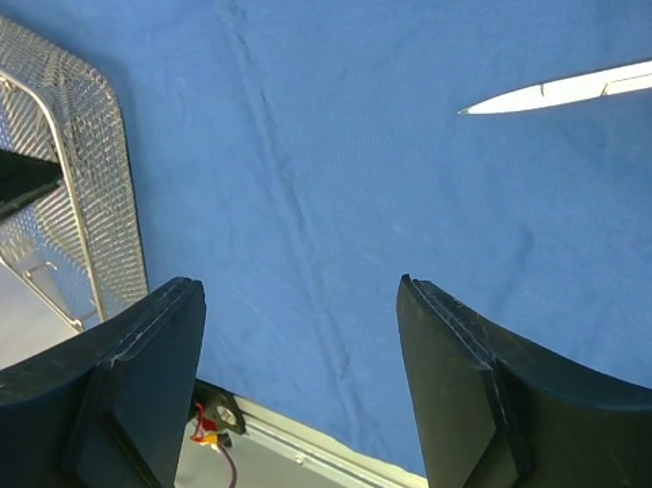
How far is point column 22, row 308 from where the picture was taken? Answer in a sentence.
From the lens, point column 22, row 308 is about 80.8 cm away.
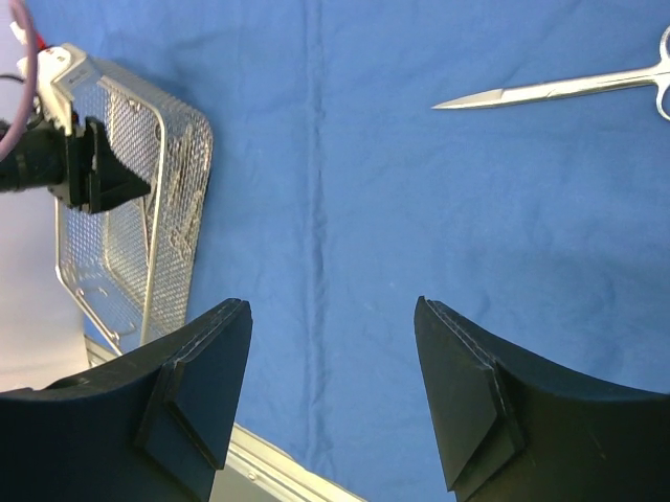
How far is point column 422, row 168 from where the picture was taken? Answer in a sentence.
From the lens, point column 422, row 168 is about 30.7 cm away.
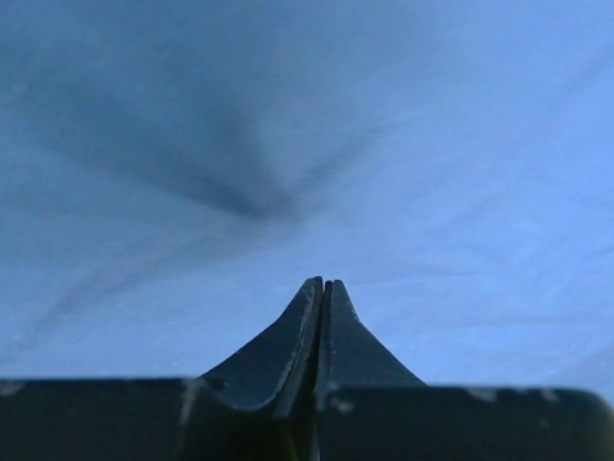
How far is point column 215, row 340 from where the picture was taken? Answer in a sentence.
From the lens, point column 215, row 340 is about 21.8 cm away.
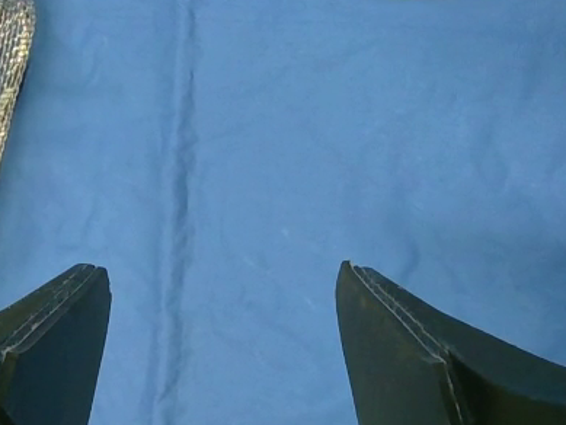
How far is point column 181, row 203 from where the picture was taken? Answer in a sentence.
From the lens, point column 181, row 203 is about 38.4 cm away.
